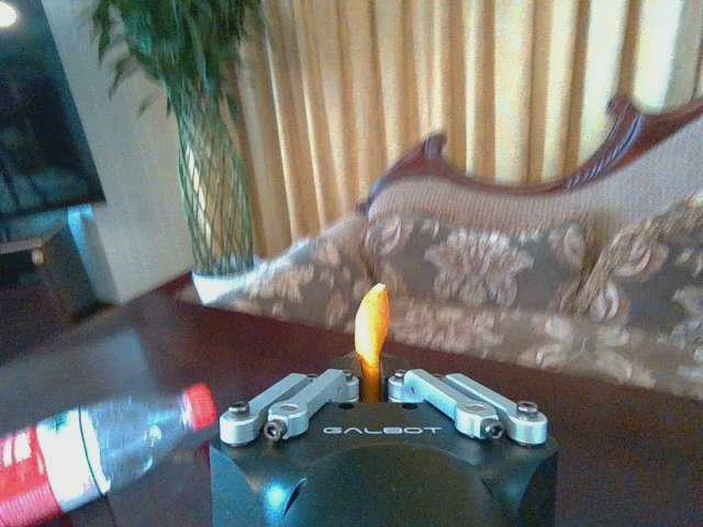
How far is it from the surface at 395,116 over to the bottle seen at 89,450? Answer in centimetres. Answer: Best guess: 205.4 cm.
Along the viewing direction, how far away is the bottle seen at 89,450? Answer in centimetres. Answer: The depth is 29.6 cm.
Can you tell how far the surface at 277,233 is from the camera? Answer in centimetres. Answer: 273.2 cm.
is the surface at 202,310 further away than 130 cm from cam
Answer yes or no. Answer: no
